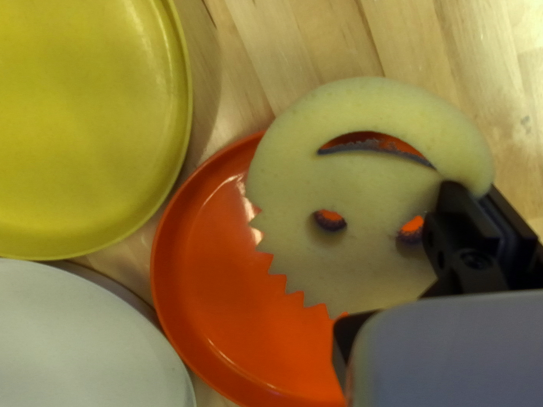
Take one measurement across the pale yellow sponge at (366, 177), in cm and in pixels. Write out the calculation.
Actual size ~ 9.6 cm
Endpoints: (299, 290), (420, 88)
Size in pixels = sqrt((420 - 299)**2 + (290 - 88)**2) = 235 px
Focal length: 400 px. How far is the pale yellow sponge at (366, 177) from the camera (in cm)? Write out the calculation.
Distance = focal length * actual size / size in pixels = 400 * 9.6 / 235 = 16.3 cm
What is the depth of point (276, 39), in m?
0.230
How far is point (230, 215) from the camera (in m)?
0.273
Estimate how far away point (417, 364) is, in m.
0.066
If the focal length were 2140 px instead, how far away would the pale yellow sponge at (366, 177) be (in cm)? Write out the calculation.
Distance = focal length * actual size / size in pixels = 2140 * 9.6 / 235 = 87.4 cm
